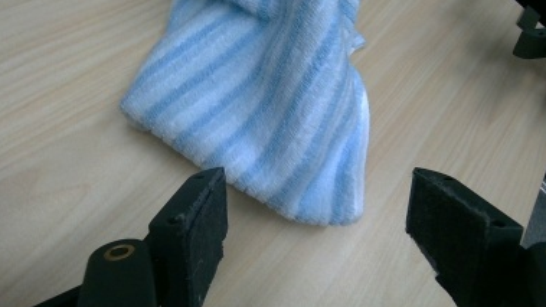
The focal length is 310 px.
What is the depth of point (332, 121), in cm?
16.0
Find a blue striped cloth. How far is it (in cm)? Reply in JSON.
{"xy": [247, 90], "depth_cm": 17.2}
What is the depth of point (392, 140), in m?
0.231
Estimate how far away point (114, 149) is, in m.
0.166
